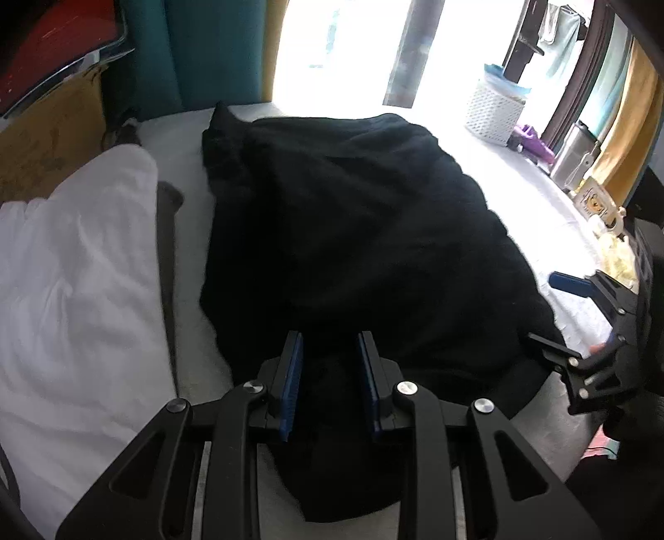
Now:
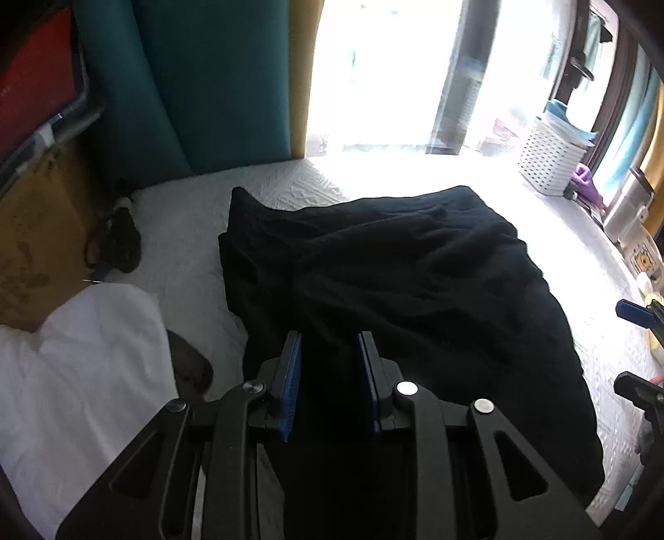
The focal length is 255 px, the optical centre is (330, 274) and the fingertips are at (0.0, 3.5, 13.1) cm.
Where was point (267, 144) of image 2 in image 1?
[243, 88]
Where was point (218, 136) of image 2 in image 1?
[207, 81]
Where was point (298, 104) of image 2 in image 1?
[269, 54]
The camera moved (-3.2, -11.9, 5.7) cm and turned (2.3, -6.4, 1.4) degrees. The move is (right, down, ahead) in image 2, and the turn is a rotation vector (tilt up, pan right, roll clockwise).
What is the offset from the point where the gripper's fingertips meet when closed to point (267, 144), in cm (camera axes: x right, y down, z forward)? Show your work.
Same point in image 1: (243, 88)
Lens distortion: too large to triangulate
Estimated depth ≈ 27.7 cm
Right of the camera ≈ -7.8 cm
Down from the camera ≈ -16.0 cm
Offset = (right, down, depth) - fingertips = (-7.8, -16.0, 27.7) - (0.0, 3.5, 13.1) = (-7.8, -19.5, 14.6) cm
Between the fingers? no
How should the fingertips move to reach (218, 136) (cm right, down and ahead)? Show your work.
Same point in image 1: (207, 81)
Lens distortion: too large to triangulate
Estimated depth ≈ 24.8 cm
Right of the camera ≈ -13.3 cm
Down from the camera ≈ -16.4 cm
Offset = (right, down, depth) - fingertips = (-13.3, -16.4, 24.8) - (0.0, 3.5, 13.1) = (-13.3, -19.9, 11.7) cm
Between the fingers? no
